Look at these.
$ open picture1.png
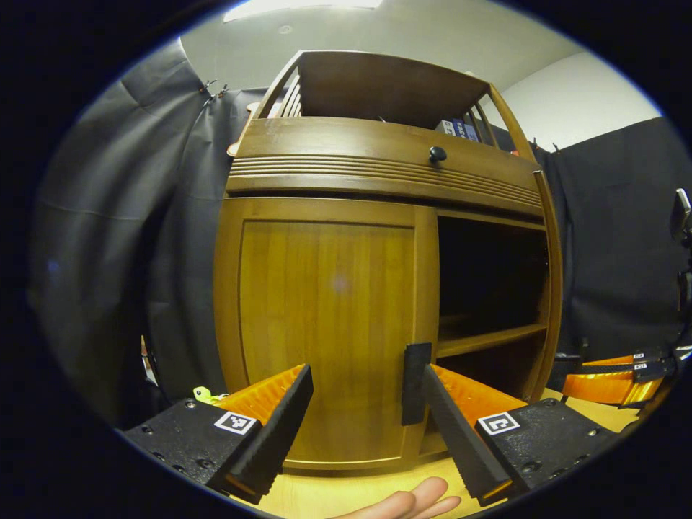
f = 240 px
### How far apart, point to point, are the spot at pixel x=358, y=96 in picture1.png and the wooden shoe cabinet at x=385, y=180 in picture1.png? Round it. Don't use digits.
Sixty centimetres.

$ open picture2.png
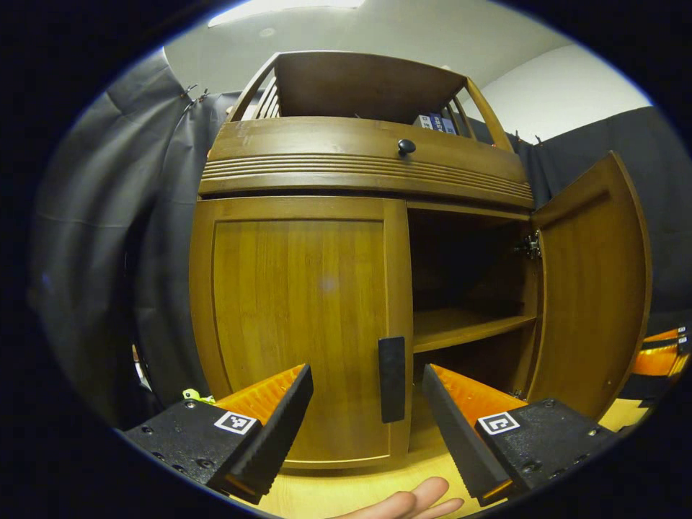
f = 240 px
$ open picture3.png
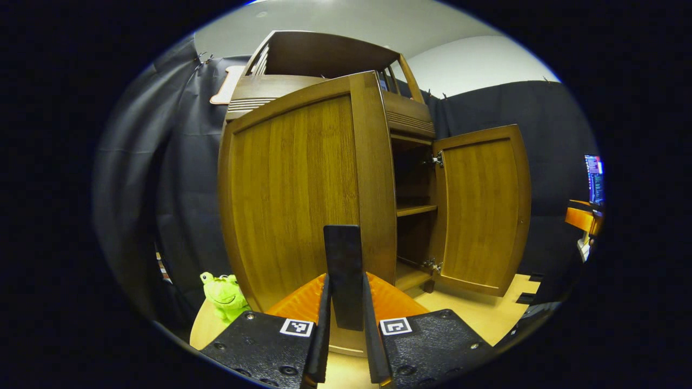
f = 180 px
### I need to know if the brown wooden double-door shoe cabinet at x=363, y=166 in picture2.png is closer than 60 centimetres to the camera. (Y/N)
Y.

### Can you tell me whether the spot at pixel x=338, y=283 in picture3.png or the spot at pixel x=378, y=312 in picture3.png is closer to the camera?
The spot at pixel x=378, y=312 in picture3.png.

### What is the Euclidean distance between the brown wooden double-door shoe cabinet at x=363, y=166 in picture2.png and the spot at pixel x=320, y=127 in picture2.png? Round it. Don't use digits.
Ten centimetres.

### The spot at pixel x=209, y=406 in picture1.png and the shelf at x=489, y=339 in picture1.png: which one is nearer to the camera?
The spot at pixel x=209, y=406 in picture1.png.

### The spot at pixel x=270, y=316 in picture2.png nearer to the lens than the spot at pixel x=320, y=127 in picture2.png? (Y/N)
Y.

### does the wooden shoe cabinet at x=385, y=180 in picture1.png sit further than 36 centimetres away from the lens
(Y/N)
N.

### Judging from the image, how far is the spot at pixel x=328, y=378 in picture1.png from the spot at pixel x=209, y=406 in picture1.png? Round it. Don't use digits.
Nineteen centimetres.

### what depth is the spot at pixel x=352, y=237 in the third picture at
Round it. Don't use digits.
Eleven centimetres.

